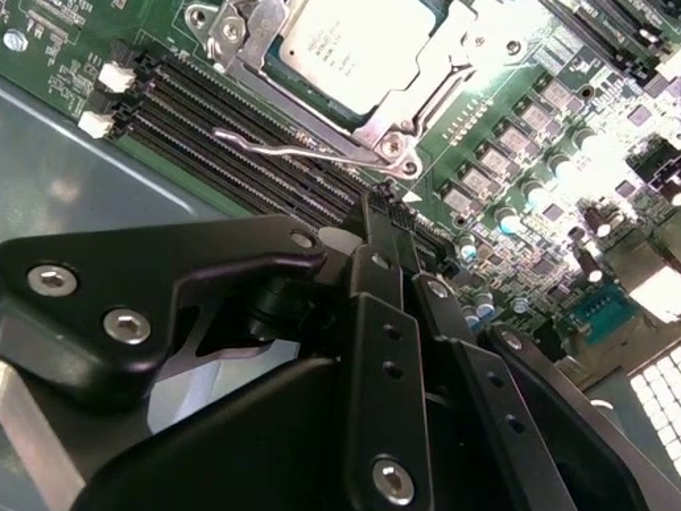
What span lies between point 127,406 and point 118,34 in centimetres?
16.1

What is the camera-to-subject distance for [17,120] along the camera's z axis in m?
0.196

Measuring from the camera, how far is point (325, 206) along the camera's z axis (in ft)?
0.705

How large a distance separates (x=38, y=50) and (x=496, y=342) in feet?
0.622

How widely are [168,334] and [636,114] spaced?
7.30 inches

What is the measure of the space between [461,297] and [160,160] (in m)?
0.142

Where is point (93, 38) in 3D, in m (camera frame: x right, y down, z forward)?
(-0.090, -0.078, 0.187)

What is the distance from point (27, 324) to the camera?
0.216 ft

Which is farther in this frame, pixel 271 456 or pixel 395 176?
pixel 395 176

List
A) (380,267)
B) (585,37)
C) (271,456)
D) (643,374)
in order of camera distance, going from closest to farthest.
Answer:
1. (271,456)
2. (380,267)
3. (585,37)
4. (643,374)

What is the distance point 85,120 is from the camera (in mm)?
184

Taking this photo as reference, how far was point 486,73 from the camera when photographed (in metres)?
0.184

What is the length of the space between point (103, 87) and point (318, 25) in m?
0.079

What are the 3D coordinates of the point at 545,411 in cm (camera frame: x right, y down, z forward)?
(4.0, 3.1, 10.2)

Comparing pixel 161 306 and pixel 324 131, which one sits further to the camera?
pixel 324 131

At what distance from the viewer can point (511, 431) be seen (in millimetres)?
81

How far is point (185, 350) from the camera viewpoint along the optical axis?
0.310 feet

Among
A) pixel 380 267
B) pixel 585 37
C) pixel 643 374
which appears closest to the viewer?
pixel 380 267

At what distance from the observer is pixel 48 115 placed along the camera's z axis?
7.83 inches

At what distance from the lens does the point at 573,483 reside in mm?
94

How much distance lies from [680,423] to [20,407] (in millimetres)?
201

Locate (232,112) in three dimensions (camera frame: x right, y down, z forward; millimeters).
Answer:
(-41, -54, 196)

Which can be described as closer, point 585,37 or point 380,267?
point 380,267
